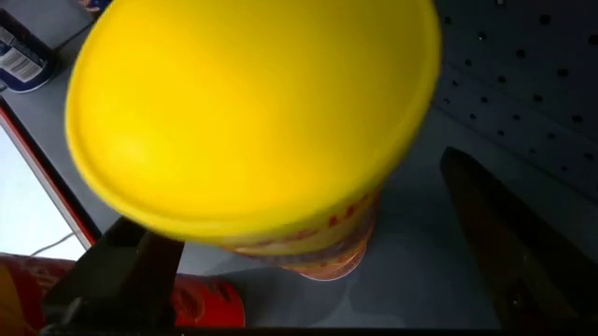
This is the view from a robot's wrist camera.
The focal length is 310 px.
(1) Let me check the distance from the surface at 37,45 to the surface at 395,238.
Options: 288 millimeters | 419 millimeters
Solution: 419 millimeters
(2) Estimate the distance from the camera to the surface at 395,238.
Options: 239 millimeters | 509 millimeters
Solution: 239 millimeters
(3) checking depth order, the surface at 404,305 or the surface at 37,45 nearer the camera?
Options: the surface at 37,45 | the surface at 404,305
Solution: the surface at 404,305
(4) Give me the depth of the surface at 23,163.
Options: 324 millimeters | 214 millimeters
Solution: 324 millimeters
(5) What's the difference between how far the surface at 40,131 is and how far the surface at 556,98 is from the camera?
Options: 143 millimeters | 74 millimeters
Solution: 143 millimeters
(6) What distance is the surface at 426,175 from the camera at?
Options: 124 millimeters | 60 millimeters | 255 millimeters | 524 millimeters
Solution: 255 millimeters
